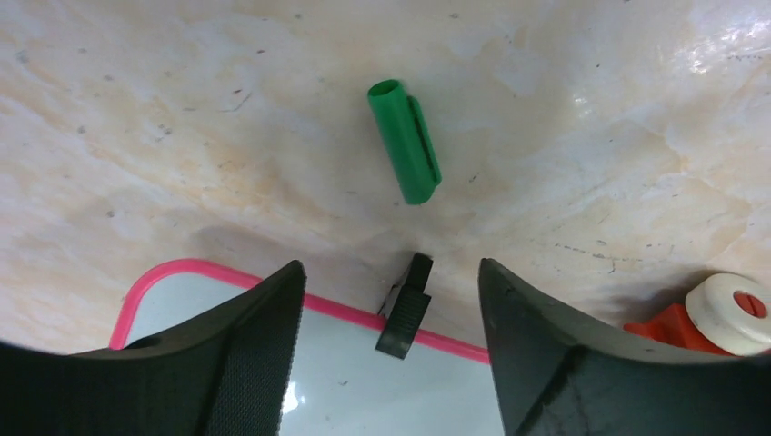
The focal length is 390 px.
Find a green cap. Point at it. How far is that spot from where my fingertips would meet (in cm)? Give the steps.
Where the fingertips would meet: pixel (391, 269), depth ≈ 14.9 cm
Green cap: pixel (395, 106), depth ≈ 11.3 cm
Ahead = object depth − fingertip depth = 11.3 − 14.9 = -3.6 cm
Right of the fingertips ≈ 0.1 cm
Down from the fingertips ≈ -5.1 cm
Total distance = √(ahead² + right² + down²) = √((-3.6)² + 0.1² + (-5.1)²) = 6.2 cm
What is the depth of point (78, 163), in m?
0.176
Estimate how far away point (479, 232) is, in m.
0.156
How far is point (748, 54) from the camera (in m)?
0.093
